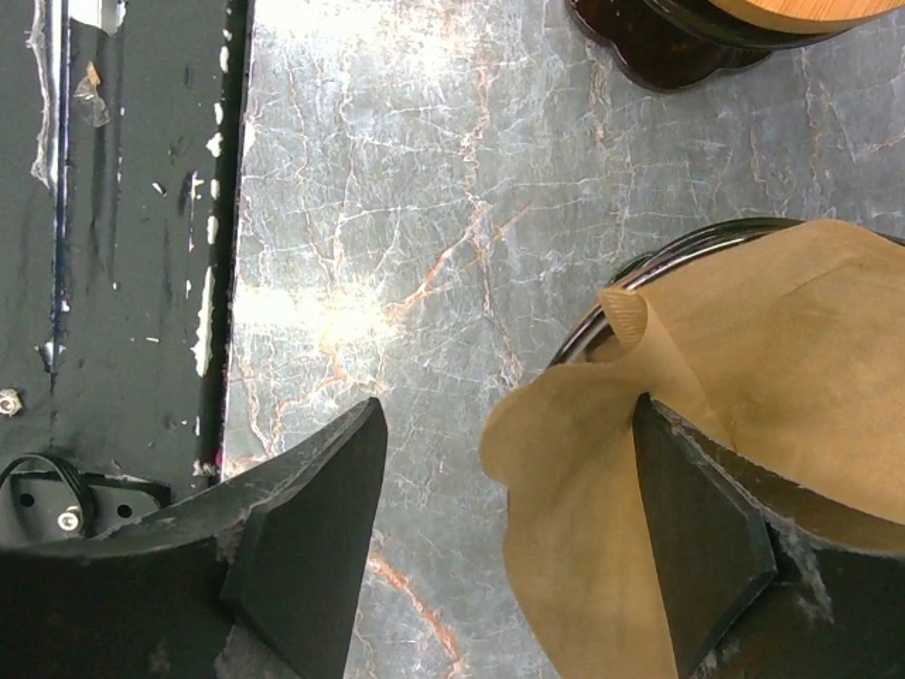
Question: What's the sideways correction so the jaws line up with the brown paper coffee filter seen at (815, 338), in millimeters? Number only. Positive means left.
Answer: -72

